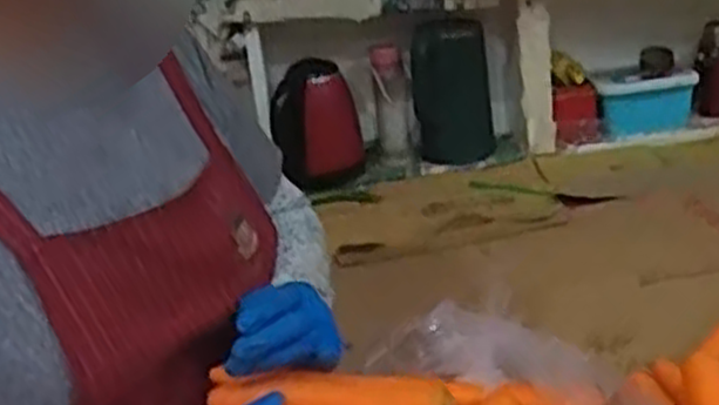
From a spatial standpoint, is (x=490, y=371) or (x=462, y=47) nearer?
(x=490, y=371)

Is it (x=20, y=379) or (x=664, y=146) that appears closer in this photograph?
(x=20, y=379)

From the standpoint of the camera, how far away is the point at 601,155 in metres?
1.667

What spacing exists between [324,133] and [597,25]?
1.747 ft

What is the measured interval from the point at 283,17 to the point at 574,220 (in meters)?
0.613

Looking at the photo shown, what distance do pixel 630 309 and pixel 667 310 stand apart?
0.145ft

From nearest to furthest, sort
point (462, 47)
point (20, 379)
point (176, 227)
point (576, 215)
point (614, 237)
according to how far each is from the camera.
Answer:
1. point (20, 379)
2. point (176, 227)
3. point (614, 237)
4. point (576, 215)
5. point (462, 47)

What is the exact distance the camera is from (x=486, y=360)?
2.913ft

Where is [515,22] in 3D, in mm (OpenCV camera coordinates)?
(275, -316, 1628)

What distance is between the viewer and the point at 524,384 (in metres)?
0.873

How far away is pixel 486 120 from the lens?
1710 mm

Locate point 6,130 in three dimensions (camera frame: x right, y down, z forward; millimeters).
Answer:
(-260, -53, 699)

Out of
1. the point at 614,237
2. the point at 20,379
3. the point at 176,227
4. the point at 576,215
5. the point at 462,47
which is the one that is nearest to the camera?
the point at 20,379

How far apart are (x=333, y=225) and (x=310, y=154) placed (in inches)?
9.11

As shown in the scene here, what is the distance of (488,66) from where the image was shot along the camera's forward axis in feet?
5.457

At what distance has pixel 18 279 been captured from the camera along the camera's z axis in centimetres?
64.1

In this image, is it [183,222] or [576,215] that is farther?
[576,215]

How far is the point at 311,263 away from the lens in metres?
0.908

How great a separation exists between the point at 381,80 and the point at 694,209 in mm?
605

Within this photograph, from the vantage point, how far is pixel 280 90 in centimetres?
167.4

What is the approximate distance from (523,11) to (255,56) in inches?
18.93

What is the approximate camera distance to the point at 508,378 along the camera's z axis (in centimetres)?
88.5

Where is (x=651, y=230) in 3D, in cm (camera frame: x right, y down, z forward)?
(41.4, 4.0, 130.9)
